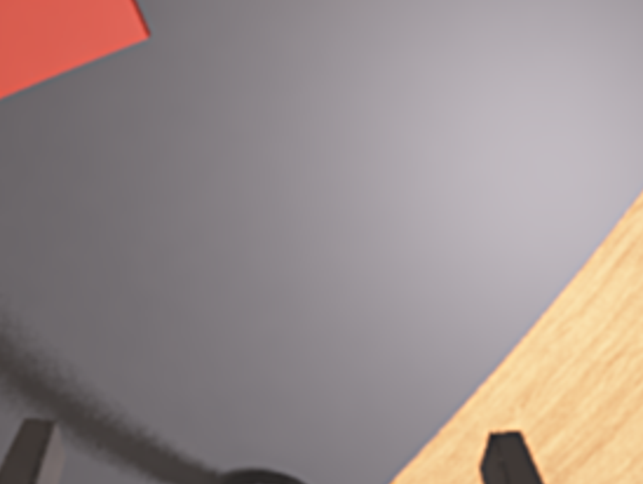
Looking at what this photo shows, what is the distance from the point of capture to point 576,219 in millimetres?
475

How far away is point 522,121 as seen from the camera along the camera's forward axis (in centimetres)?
44.2

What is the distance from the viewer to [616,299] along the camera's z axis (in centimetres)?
161.2

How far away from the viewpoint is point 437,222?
480 millimetres
